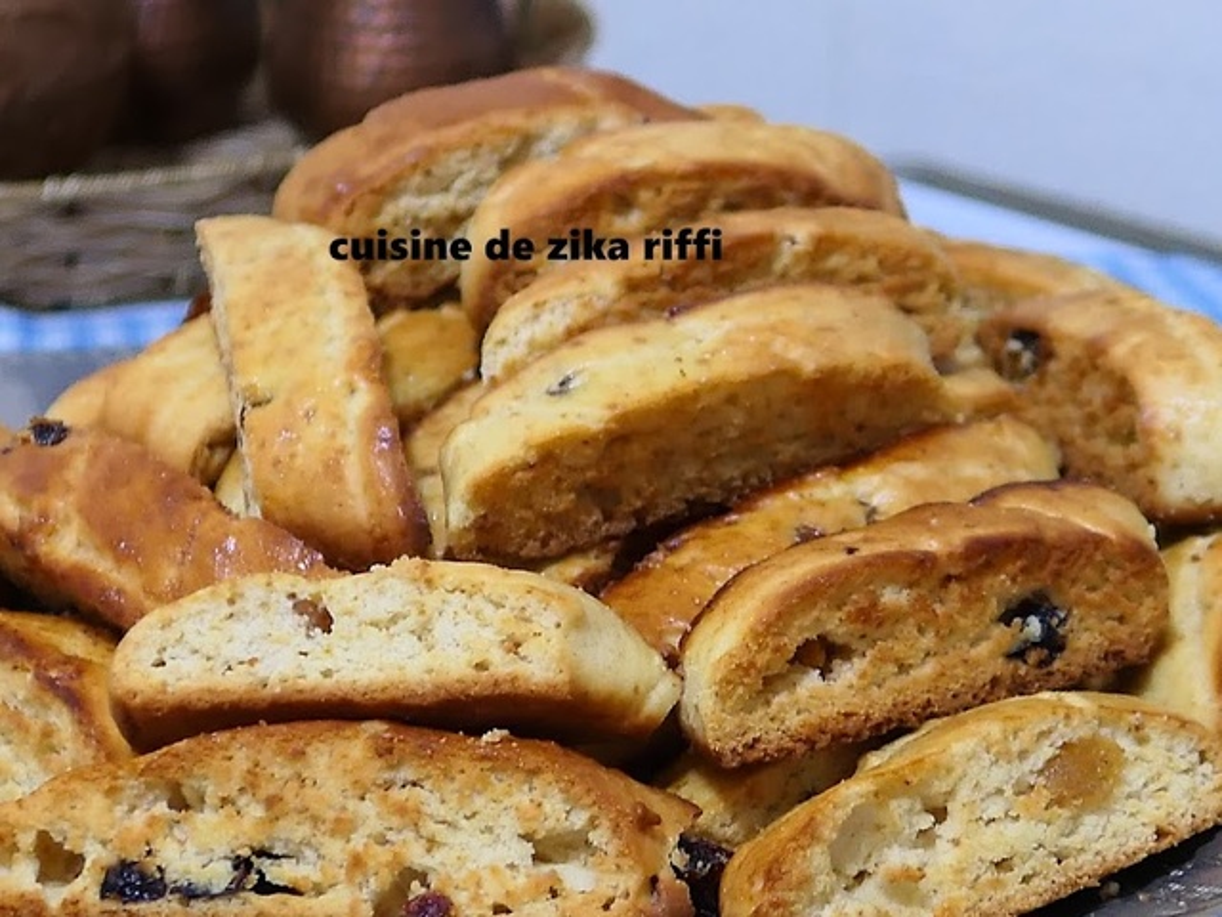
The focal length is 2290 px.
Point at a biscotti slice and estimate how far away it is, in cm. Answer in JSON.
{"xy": [390, 658], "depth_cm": 31.6}
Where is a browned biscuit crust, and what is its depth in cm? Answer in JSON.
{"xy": [682, 419], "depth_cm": 36.2}
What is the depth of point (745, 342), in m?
0.366
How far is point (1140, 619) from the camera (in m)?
0.354
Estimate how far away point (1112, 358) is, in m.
0.391
